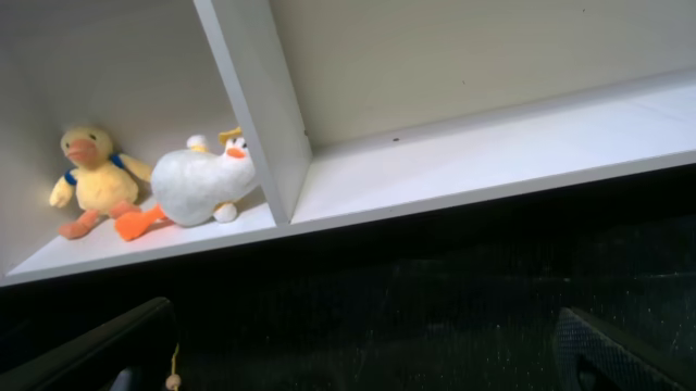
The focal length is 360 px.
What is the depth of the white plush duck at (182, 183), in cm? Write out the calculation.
Actual span: about 7.4 cm
Endpoints: (177, 151), (190, 225)
Span in the image = sqrt((190 - 177)^2 + (225 - 151)^2) = 75 px
Depth = focal length * actual span / span in the image = 360 * 7.4 / 75 = 35.5 cm
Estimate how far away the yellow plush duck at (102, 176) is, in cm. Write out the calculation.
Actual span: about 11.2 cm
Endpoints: (92, 228), (110, 138)
Span in the image = sqrt((110 - 92)^2 + (228 - 138)^2) = 92 px
Depth = focal length * actual span / span in the image = 360 * 11.2 / 92 = 43.8 cm
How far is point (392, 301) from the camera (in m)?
0.332
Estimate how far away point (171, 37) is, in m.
0.406
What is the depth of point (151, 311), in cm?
9.1
